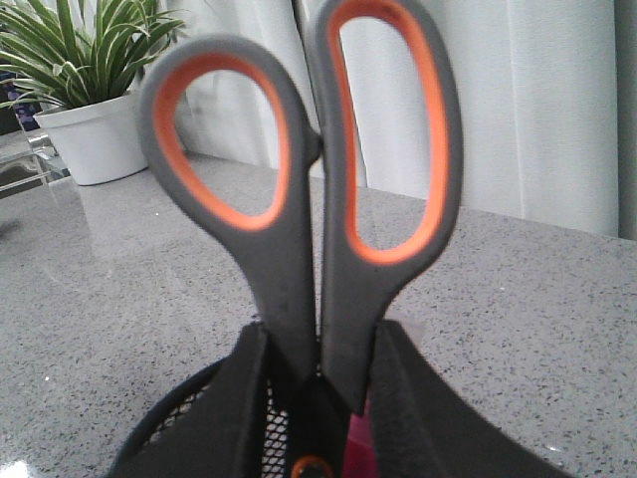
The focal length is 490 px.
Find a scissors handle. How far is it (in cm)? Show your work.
Pixel: (363, 276)
Endpoints: (325, 207), (459, 200)
Size in the image = sqrt((459 - 325)^2 + (207 - 200)^2) = 134 px
Actual size ≈ 3.3 cm
Distance = focal length * actual size / size in the image = 490 * 3.3 / 134 = 12.1 cm
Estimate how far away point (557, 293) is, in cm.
32.0
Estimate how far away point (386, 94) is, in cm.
48.9
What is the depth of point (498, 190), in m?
0.464
